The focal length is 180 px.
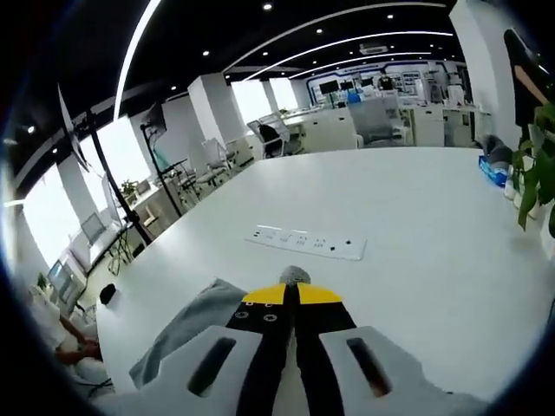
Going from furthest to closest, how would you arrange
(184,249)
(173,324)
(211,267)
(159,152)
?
1. (159,152)
2. (184,249)
3. (211,267)
4. (173,324)

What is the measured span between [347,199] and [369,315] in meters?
0.314

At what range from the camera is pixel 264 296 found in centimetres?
8.7

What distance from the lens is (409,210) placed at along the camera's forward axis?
0.345 metres

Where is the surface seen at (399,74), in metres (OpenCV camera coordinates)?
(3.852, -4.390, 4.260)

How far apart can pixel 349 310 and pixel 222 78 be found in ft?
16.975

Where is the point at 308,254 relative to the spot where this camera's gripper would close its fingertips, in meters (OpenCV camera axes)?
(0.030, 0.044, 0.217)

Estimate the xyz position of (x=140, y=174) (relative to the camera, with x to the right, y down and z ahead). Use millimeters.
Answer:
(-3540, -684, 3384)

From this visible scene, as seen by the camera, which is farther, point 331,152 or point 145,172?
point 145,172

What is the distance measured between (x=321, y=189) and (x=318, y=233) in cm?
20.2

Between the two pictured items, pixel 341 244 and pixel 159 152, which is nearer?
pixel 341 244

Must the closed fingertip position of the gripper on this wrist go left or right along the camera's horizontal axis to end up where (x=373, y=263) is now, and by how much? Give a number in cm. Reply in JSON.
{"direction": "right", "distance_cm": 13.4}

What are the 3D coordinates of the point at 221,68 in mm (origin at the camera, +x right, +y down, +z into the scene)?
(-1686, -3459, 3595)

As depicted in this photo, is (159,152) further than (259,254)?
Yes

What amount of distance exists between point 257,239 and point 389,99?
7.373 ft

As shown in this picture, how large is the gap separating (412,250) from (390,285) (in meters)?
0.082

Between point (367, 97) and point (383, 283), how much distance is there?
3034 millimetres

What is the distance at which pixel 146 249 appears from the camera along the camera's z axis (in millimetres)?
568

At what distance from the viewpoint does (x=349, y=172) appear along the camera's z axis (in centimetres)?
59.5

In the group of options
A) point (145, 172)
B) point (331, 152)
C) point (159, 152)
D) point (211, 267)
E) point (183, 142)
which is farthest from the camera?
point (183, 142)

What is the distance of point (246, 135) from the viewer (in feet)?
12.228

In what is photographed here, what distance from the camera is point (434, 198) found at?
0.340m

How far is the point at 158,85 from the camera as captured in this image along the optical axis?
279.7cm

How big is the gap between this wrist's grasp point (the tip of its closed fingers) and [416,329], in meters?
0.193

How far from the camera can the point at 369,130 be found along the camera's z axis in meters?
1.837

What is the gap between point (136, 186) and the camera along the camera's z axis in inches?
89.02

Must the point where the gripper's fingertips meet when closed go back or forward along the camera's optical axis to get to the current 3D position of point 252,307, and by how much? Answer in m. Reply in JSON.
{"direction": "back", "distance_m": 0.052}
